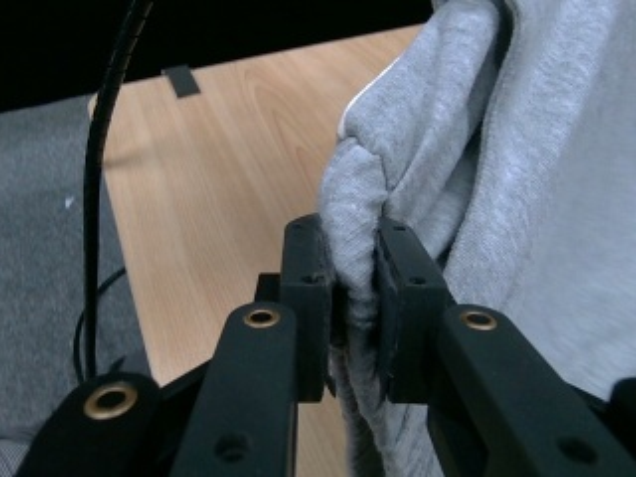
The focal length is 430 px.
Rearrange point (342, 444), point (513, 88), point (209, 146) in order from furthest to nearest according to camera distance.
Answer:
point (209, 146), point (342, 444), point (513, 88)

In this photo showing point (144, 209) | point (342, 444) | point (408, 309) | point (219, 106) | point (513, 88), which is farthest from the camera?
point (219, 106)

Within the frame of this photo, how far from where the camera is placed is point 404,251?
8.8cm

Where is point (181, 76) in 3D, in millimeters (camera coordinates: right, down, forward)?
(-119, -141, 372)

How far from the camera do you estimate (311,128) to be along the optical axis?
0.341 m

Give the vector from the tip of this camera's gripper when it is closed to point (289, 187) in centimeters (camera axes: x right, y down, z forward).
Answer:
(-2.7, -4.2, 18.8)

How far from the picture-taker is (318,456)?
0.196m

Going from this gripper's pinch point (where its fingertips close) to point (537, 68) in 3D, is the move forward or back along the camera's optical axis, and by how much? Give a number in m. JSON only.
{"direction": "forward", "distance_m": 0.040}

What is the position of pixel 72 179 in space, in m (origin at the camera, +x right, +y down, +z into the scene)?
(-0.678, -0.162, 1.174)

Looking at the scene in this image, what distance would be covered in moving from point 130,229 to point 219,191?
6.3 centimetres

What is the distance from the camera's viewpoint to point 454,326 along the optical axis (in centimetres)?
7.0

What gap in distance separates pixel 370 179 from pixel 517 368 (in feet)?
0.202

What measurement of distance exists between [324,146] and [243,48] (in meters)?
0.991

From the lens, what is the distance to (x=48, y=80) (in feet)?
4.078

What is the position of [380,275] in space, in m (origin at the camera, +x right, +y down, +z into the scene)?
(0.013, 0.008, 0.090)

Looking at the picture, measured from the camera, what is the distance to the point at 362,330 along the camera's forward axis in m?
0.093

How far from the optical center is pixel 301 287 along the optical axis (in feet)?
0.254

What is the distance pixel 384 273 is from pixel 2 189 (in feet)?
4.507

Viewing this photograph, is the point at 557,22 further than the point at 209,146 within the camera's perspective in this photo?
No

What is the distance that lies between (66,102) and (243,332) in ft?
5.275

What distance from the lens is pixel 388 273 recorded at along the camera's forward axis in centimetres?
8.5

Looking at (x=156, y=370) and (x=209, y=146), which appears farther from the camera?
(x=209, y=146)

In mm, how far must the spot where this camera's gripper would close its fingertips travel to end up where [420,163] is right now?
35

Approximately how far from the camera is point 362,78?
38.7cm

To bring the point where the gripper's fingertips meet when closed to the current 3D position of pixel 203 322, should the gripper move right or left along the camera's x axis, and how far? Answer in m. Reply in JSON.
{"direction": "left", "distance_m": 0.069}

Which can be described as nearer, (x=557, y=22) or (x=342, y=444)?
(x=557, y=22)

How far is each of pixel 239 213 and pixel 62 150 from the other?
3.979 feet
